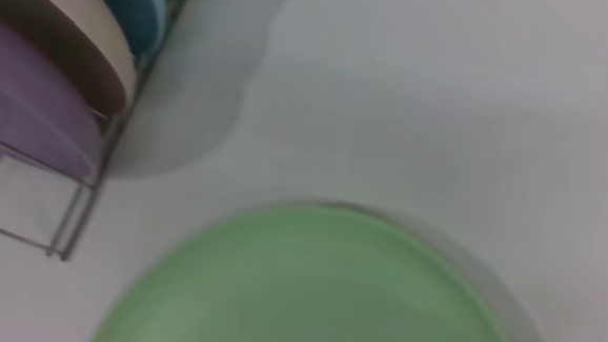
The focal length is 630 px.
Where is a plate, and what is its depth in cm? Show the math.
Pixel: (307, 316)
Edge pixels: (110, 316), (491, 316)
Apparent size = 491 - 110 = 381 px
Real size ≈ 19.3 cm
Depth = focal length × real size / apparent size = 630 × 19.3 / 381 = 31.9 cm
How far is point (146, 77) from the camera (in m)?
0.378
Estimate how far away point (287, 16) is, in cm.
36.0
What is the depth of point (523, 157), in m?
0.300
